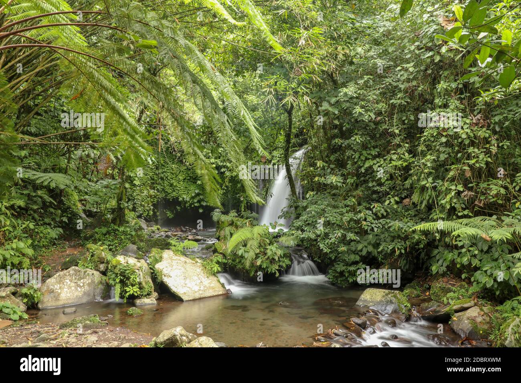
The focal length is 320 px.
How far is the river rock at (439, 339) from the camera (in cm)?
484.0
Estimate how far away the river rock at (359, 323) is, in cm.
534.4
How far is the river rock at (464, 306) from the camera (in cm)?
523.4
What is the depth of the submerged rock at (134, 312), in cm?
577.0
